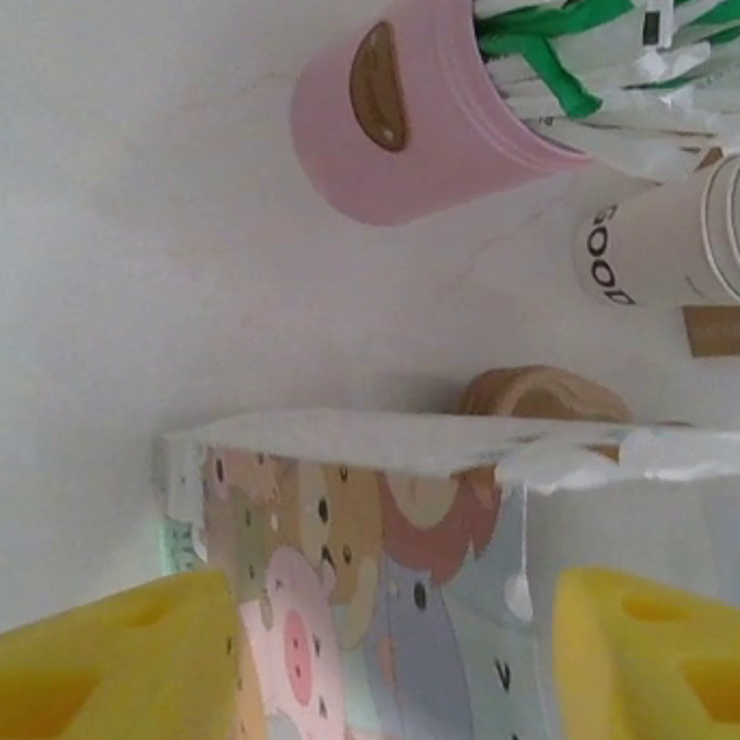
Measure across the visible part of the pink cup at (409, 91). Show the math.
Actual size ≈ 9.1 cm
Opposite edges: (374, 23), (465, 201)
Size in the image = sqrt((465 - 374)^2 + (201 - 23)^2) = 200 px
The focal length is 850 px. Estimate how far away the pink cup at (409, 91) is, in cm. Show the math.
Depth = focal length * actual size / size in the image = 850 * 9.1 / 200 = 38.7 cm
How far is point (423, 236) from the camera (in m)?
0.487
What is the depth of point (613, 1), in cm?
26.0
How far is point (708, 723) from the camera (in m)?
0.060
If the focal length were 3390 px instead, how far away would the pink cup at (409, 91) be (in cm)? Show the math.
Depth = focal length * actual size / size in the image = 3390 * 9.1 / 200 = 154.2 cm
